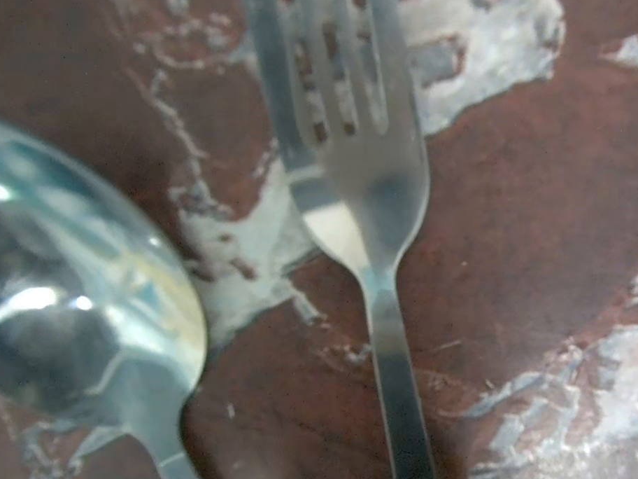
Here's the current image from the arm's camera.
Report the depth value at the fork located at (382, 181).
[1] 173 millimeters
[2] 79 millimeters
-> [2] 79 millimeters
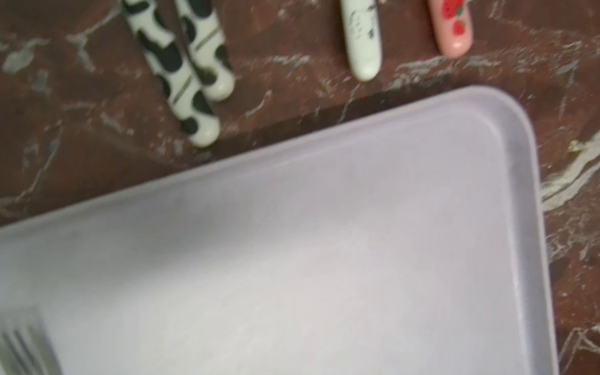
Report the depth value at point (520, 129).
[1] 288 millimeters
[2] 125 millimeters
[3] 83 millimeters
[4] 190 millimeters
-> [4] 190 millimeters
